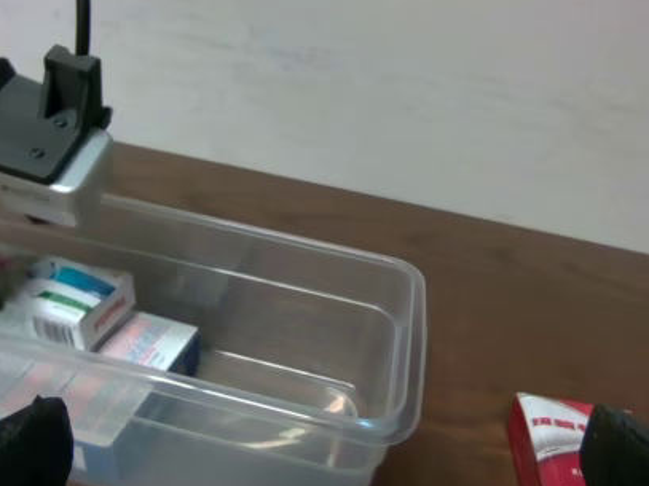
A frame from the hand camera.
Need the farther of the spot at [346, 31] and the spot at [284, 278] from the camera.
the spot at [346, 31]
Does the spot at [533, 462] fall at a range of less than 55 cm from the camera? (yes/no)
yes
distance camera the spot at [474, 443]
~32.1 cm
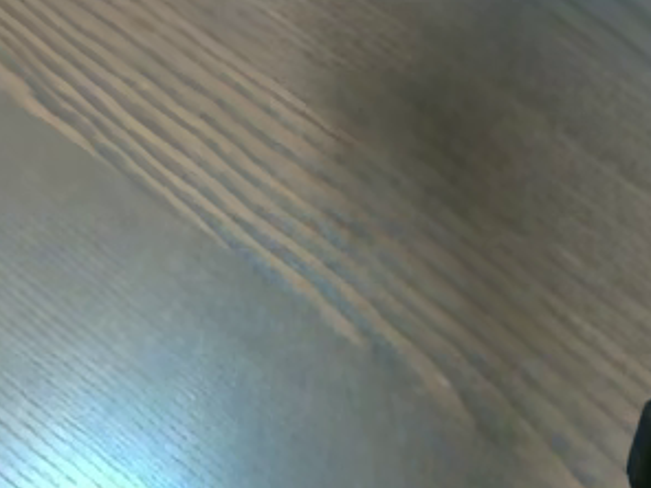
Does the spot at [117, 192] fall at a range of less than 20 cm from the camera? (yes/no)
no
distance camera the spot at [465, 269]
~34.3 cm
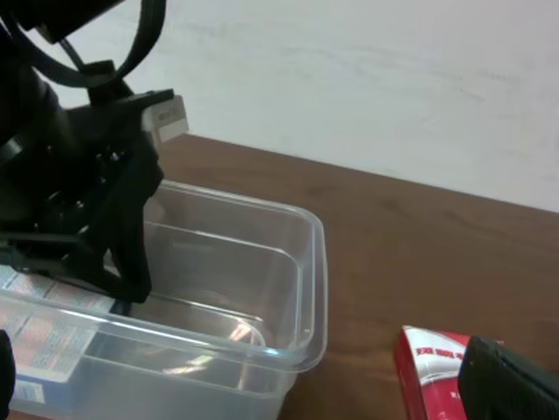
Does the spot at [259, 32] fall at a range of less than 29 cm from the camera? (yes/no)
no
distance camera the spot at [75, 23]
~18.7 cm
